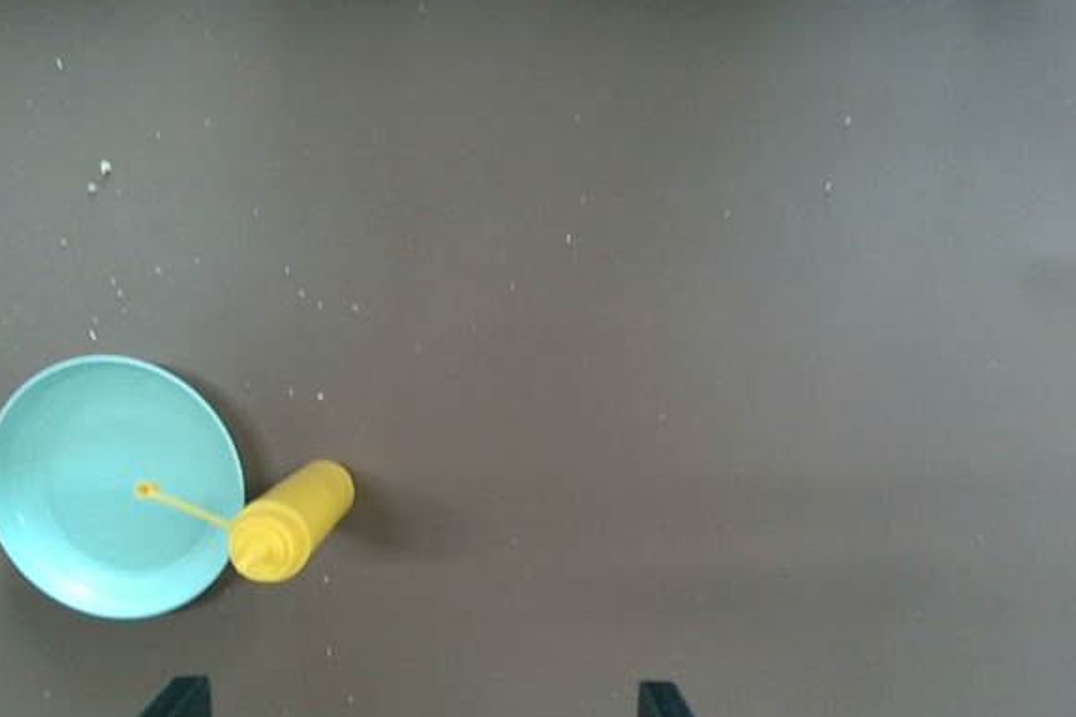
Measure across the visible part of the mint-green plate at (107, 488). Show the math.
Actual size: about 20.1 cm
Edges: (75, 611), (147, 362)
Apparent size = sqrt((147 - 75)^2 + (611 - 362)^2) = 259 px
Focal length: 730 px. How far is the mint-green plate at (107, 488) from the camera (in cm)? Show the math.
Distance from the camera = focal length * actual size / apparent size = 730 * 20.1 / 259 = 56.7 cm
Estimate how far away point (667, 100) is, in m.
0.509
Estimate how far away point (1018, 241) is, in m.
0.512
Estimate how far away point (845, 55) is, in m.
0.500
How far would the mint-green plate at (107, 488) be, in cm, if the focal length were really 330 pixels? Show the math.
Distance from the camera = focal length * actual size / apparent size = 330 * 20.1 / 259 = 25.6 cm
